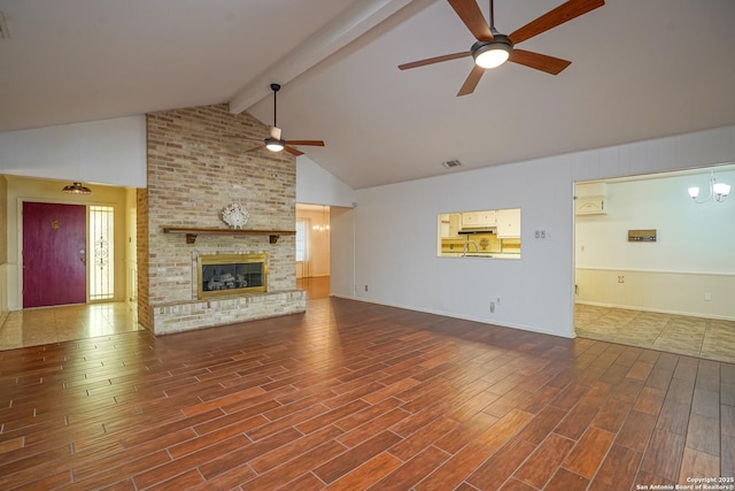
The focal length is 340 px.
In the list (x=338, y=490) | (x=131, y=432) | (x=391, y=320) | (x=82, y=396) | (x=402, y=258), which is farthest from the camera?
(x=402, y=258)

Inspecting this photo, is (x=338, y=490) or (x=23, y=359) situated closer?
(x=338, y=490)

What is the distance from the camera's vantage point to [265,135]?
6570 mm

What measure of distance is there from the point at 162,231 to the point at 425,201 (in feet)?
15.0

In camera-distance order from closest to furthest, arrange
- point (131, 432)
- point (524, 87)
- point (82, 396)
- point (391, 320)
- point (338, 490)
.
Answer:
1. point (338, 490)
2. point (131, 432)
3. point (82, 396)
4. point (524, 87)
5. point (391, 320)

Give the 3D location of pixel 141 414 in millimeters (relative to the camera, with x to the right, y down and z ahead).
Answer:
(-1753, 1311, 2678)

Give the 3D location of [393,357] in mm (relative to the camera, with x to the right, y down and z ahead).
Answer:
(302, 1304, 4035)

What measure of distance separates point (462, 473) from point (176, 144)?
577cm

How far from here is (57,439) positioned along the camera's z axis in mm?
2336

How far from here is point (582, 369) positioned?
3674 mm

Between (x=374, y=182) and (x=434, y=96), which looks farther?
(x=374, y=182)

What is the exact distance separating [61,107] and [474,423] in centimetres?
523

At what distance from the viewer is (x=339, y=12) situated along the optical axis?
10.9 feet

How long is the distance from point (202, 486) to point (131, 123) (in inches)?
205

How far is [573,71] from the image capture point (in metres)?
3.52

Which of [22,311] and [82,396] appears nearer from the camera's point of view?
[82,396]

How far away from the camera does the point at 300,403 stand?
289 cm

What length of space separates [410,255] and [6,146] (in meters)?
6.16

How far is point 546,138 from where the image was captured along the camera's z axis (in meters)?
4.69

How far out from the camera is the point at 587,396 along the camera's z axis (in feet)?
9.98

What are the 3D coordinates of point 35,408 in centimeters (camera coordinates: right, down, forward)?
(-267, 131, 277)

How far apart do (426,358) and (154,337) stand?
3798mm

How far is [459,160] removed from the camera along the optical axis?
5.76 metres
